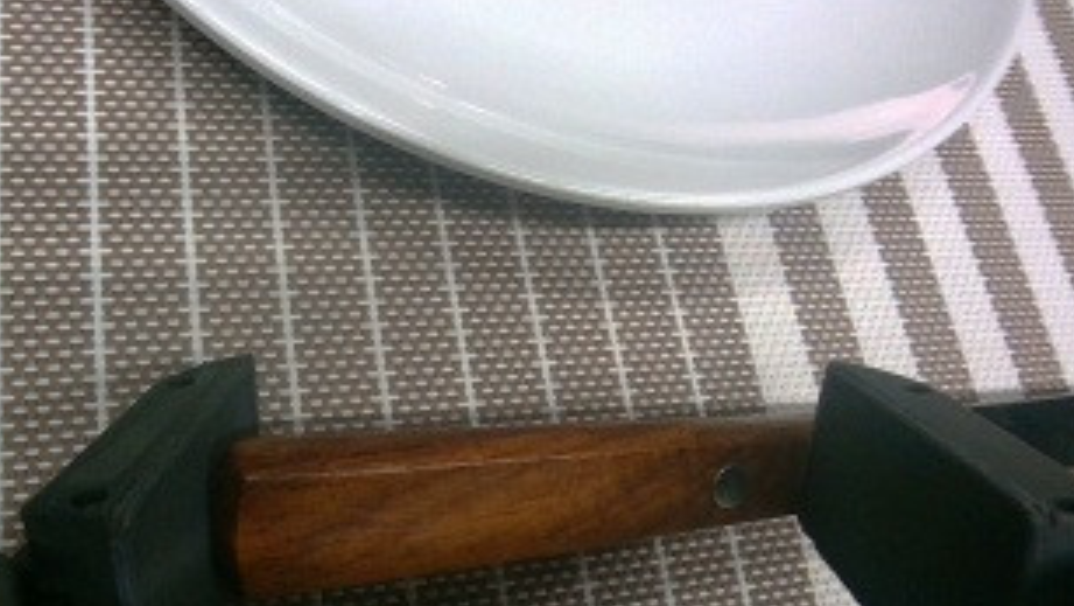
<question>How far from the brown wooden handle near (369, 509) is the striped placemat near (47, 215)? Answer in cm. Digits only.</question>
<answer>6.8</answer>
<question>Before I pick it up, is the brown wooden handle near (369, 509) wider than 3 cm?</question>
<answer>No</answer>
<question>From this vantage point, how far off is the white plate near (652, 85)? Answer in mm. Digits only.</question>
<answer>133</answer>
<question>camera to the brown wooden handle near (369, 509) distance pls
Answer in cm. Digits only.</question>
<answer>7.7</answer>
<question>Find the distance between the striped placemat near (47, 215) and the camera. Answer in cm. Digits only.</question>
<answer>10.7</answer>
